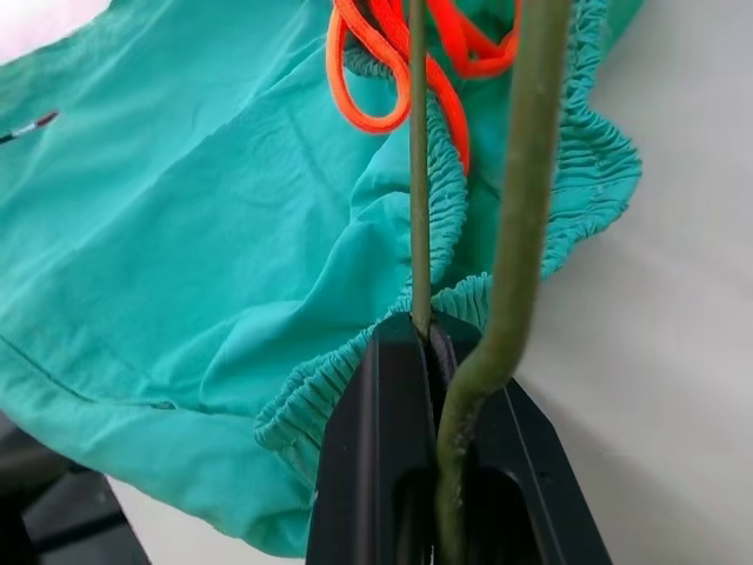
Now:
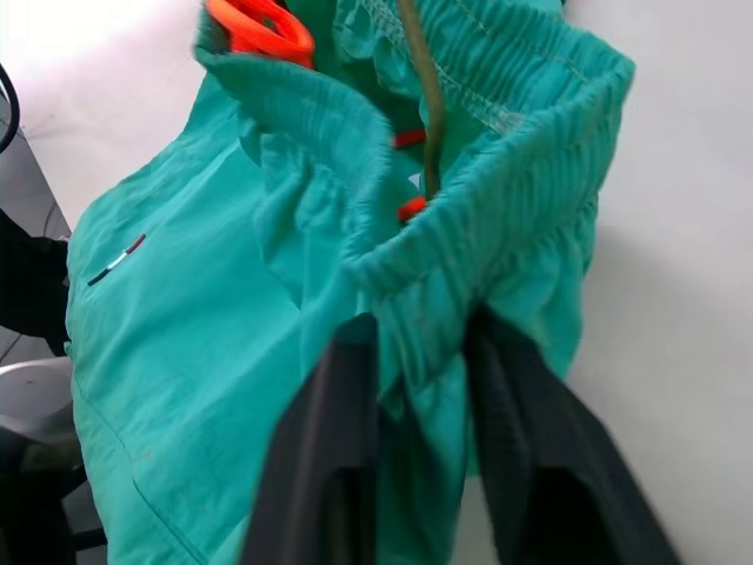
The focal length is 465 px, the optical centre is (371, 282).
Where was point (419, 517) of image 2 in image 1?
moved
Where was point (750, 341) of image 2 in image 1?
out of view
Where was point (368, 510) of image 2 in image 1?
on the gripper
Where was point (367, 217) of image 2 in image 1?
moved
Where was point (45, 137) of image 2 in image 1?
out of view
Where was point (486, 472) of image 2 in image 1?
on the gripper
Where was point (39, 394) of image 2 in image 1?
out of view
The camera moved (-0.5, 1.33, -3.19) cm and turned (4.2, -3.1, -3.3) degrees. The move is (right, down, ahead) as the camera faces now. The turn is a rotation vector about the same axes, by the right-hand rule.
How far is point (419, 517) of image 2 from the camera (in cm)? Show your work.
Match in image 1: it moved, so can't triangulate
Depth by eye ≈ 8.1 cm
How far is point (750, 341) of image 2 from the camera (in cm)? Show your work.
Match in image 1: out of view, so can't triangulate
Depth by eye ≈ 15.1 cm
